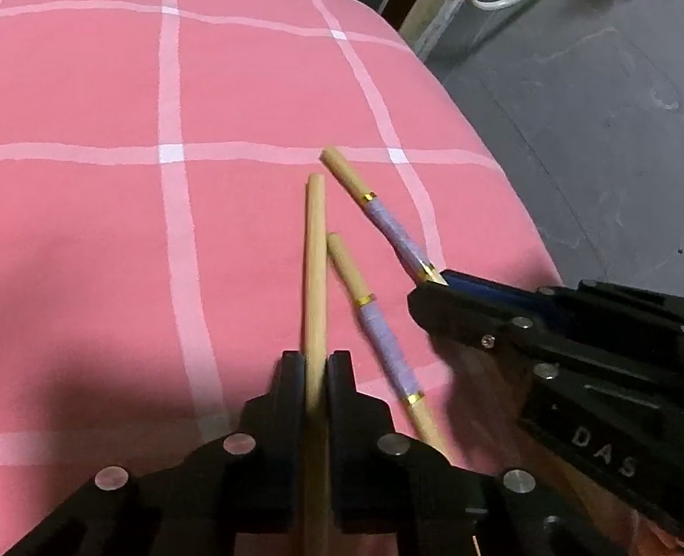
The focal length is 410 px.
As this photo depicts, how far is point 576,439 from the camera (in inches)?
3.25

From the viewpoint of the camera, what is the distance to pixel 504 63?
2.350ft

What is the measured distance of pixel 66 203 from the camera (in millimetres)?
114

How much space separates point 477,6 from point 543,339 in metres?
0.729

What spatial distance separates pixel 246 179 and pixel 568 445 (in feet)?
0.460

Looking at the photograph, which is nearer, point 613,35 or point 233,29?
point 233,29

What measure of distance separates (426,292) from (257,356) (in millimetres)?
68

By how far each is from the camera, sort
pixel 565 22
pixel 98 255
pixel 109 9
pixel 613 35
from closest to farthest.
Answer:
pixel 98 255 < pixel 109 9 < pixel 613 35 < pixel 565 22

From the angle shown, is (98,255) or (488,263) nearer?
(98,255)

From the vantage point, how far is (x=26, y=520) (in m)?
0.071

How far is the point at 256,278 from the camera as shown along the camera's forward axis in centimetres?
13.6

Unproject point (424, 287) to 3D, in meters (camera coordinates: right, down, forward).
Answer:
(0.031, 0.004, 0.155)

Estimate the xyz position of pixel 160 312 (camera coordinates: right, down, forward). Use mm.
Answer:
(-55, 11, 116)

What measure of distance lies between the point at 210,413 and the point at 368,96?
7.06 inches

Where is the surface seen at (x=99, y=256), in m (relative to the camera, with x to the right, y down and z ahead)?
(-0.076, -0.006, 0.114)

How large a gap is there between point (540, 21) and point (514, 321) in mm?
777

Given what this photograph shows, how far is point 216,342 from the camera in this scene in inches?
4.72

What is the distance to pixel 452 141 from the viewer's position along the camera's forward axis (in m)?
0.227

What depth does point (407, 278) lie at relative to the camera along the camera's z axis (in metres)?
0.165

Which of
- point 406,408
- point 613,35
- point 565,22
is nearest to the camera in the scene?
point 406,408

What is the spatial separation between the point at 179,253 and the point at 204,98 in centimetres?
7.9

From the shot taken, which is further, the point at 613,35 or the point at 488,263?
the point at 613,35

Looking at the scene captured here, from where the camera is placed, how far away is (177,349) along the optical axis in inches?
4.47
